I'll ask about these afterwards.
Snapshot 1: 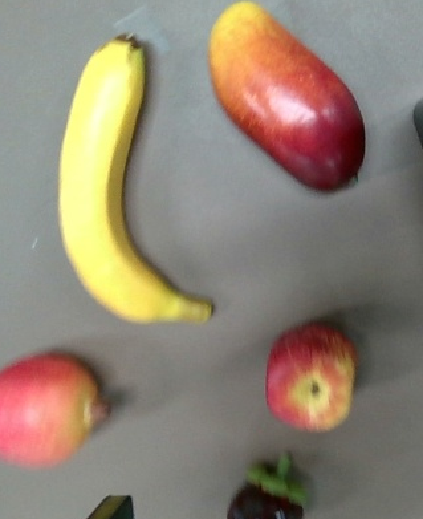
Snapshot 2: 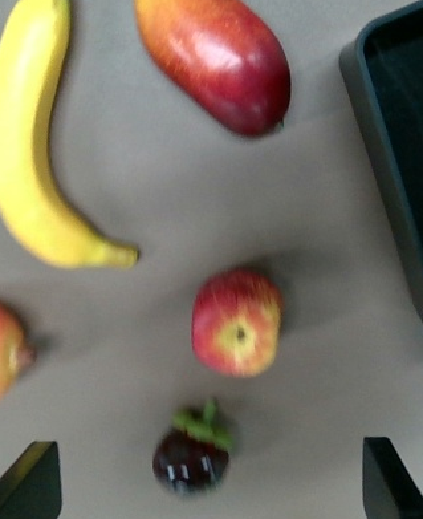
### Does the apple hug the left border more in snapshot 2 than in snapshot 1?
yes

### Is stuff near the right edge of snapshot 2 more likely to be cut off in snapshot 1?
yes

